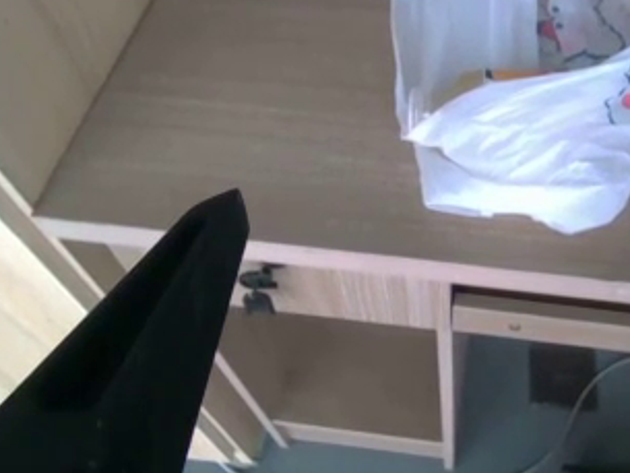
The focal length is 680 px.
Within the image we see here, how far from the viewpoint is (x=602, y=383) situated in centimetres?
107.5

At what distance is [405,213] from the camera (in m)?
0.504

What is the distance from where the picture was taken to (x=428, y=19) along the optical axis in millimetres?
567

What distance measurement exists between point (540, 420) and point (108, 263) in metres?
0.727

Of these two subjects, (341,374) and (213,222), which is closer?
(213,222)

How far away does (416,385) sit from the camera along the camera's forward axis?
1028 millimetres

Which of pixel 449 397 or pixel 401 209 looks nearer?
pixel 401 209

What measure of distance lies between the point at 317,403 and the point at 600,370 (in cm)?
46.8

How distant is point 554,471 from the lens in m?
1.013

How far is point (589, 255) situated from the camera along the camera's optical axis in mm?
461

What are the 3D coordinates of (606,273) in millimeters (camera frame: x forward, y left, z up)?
(451, -199, -26)

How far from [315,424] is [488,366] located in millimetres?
310

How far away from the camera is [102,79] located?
621 mm

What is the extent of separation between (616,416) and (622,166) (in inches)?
29.63

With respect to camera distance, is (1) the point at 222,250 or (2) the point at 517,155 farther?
(2) the point at 517,155

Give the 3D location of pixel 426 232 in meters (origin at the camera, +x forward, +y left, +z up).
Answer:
(0.492, -0.080, 0.002)

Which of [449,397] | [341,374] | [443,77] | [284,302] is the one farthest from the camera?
[341,374]

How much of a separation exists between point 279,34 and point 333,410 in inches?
23.22

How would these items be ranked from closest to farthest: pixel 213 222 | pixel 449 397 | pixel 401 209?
pixel 213 222 < pixel 401 209 < pixel 449 397

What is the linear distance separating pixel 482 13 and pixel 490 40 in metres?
0.026

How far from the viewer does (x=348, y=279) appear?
21.67 inches

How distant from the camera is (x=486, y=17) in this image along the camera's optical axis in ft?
1.883

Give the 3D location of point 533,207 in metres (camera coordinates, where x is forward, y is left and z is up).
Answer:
(0.443, -0.144, 0.019)
